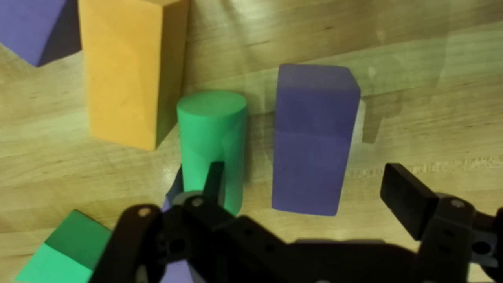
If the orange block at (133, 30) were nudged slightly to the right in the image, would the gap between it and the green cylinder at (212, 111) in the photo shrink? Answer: yes
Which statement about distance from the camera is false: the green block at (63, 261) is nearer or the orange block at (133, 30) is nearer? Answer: the green block is nearer
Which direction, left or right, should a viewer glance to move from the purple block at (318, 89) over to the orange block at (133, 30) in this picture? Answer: left
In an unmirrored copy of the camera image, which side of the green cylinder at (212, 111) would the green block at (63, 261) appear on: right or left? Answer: left
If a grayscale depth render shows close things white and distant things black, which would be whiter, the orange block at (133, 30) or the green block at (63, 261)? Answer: the orange block
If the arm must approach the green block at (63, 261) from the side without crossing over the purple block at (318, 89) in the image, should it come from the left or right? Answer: left
